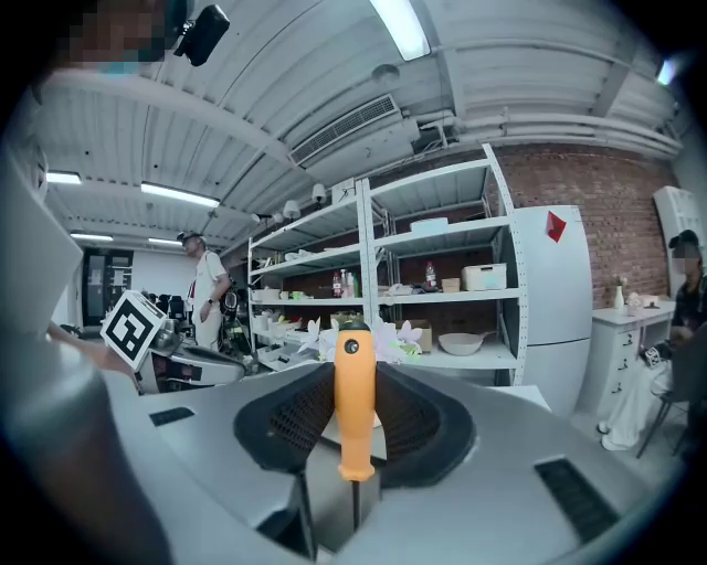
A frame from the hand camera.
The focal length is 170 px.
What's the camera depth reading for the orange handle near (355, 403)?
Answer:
0.10 m
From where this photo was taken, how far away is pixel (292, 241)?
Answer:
2.22 m
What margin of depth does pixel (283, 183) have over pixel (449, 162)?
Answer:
0.87 m
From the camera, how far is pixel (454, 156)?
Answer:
1.43 m
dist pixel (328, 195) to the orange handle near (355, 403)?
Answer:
2.44 m
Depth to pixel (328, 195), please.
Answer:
2.14 m
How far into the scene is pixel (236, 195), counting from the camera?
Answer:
2.39 m
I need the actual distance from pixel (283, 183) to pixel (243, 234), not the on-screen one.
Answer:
2.45 m
